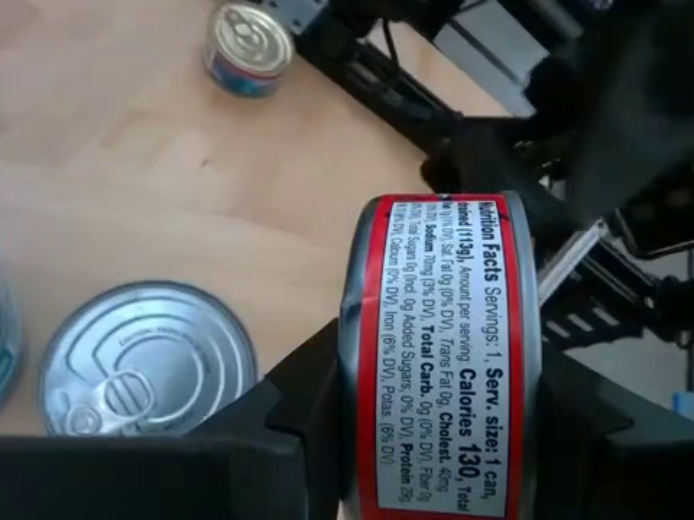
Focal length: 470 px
Q1. what depth is point (269, 146) at
A rough figure will do. Use a full sentence.
A1. From the viewpoint of this photo, point (269, 146) is 19 inches away.

Q2. depth from camera for the red-labelled round tin at (440, 354)
A rough figure will do. Use a full sentence.
A2. The red-labelled round tin at (440, 354) is at a depth of 3 inches.

Q3. Give an estimate of the distance between point (519, 129) and the red-labelled round tin at (440, 354). A rough figure will do. Use a full sentence.
A3. The distance from point (519, 129) to the red-labelled round tin at (440, 354) is 8 inches.

